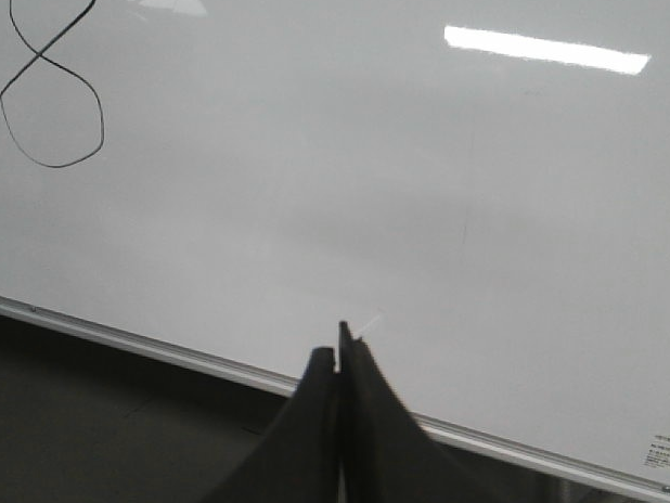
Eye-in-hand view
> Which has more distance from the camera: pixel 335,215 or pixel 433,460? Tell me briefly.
Between pixel 335,215 and pixel 433,460, the one that lies farther from the camera is pixel 335,215.
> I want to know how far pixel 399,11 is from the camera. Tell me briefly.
The z-distance from the camera to pixel 399,11 is 34.0 cm.
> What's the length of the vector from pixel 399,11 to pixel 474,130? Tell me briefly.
The vector from pixel 399,11 to pixel 474,130 has a length of 9.0 cm.
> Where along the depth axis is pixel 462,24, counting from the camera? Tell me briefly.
Pixel 462,24 appears at a camera distance of 33.4 cm.
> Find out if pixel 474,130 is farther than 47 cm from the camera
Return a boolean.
false
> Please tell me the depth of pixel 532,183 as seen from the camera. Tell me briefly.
From the lens, pixel 532,183 is about 35.5 cm away.
